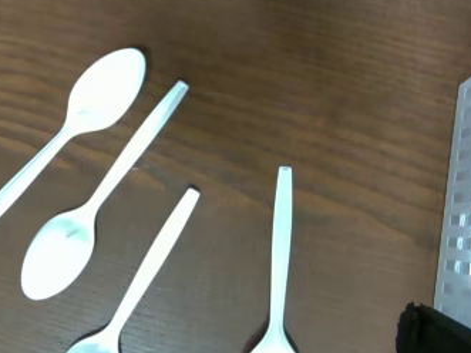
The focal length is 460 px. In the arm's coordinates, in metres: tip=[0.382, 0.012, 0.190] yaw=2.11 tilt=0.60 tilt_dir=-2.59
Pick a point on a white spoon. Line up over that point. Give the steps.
White spoon: pixel (60, 251)
Spot straight below the gripper: (177, 265)
Gap right in the picture ≈ -0.074 m
Gap up in the picture ≈ 0.009 m
Picture right, in the arm's axes = (cos(yaw), sin(yaw)) = (cos(2.11), sin(2.11)) = (-0.513, 0.858)
Picture up, in the arm's axes = (-sin(yaw), cos(yaw)) = (-0.858, -0.513)
Move = gap right · picture right + gap up · picture up = -0.074 · (-0.513, 0.858) + 0.009 · (-0.858, -0.513) = (0.030, -0.068) m
New position = tip + move = (0.382, 0.012) + (0.030, -0.068) = (0.412, -0.056) m
Distance to move = √(0.030² + (-0.068)²) = 0.074 m
Lined up before the move (within 0.02 m)? 0.074 ≥ 0.02, so no
